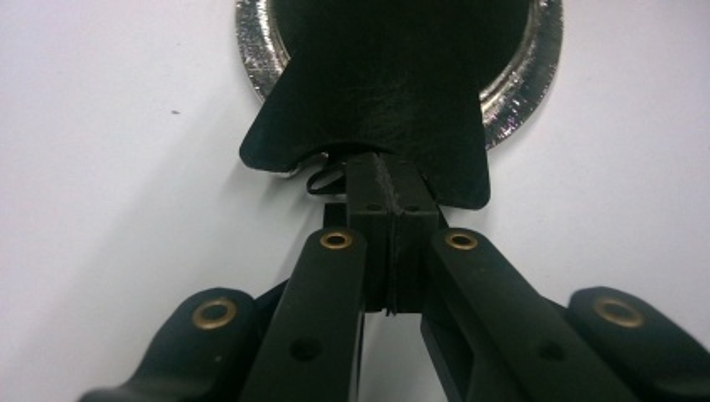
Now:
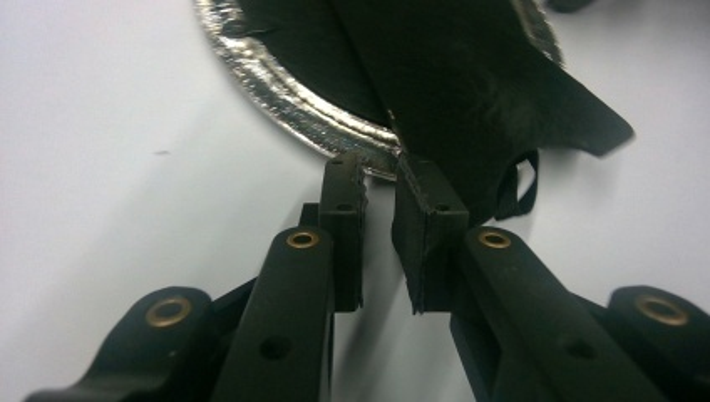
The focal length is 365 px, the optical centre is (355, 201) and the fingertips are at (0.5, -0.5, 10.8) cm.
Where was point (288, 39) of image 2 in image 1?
[297, 21]
